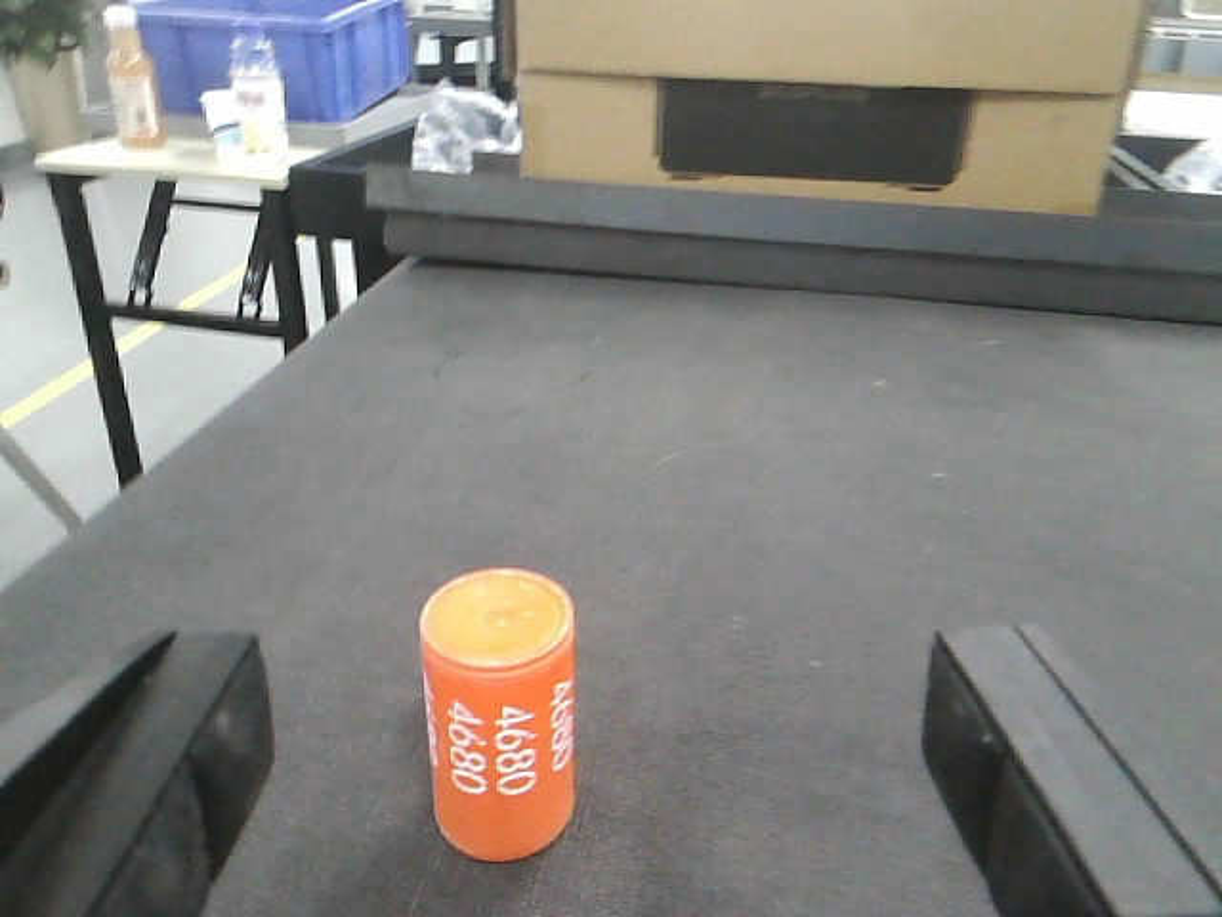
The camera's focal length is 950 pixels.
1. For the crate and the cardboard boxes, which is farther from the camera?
The crate
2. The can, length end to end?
9.0 centimetres
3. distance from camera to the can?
27.6 centimetres
